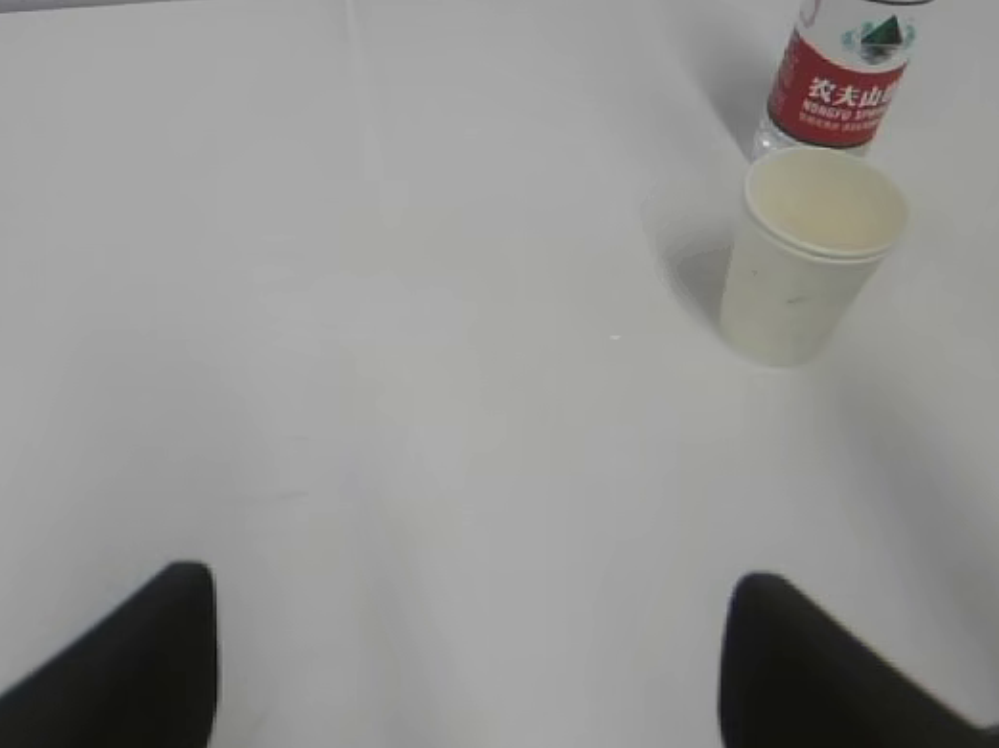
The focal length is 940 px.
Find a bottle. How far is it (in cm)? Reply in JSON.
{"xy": [850, 54], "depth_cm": 48.7}
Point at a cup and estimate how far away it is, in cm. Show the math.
Pixel: (806, 254)
Endpoints: (792, 366), (834, 151)
Span in pixels = √((834 − 792)² + (366 − 151)²) = 219 px
Actual span ≈ 10.0 cm
Distance from the camera = focal length × actual span ÷ span in pixels = 940 × 10.0 ÷ 219 = 42.9 cm
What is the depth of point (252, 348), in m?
0.453
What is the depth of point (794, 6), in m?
0.691
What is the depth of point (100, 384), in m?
0.435
